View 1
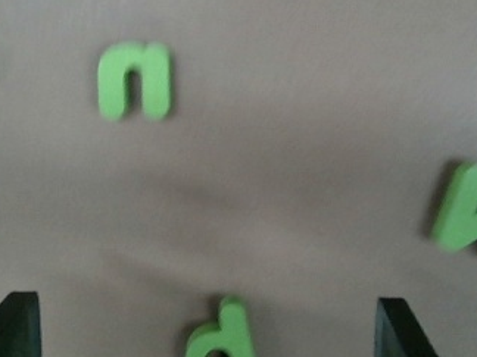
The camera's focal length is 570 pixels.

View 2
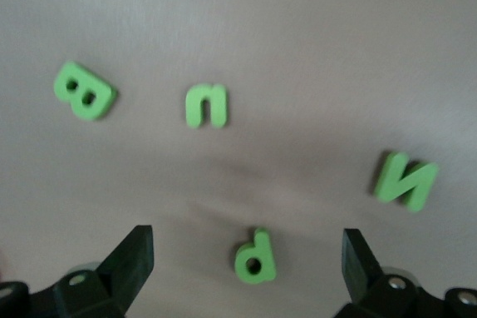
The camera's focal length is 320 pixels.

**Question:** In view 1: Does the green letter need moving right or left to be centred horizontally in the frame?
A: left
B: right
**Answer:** A

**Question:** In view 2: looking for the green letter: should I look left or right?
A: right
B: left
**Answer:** A

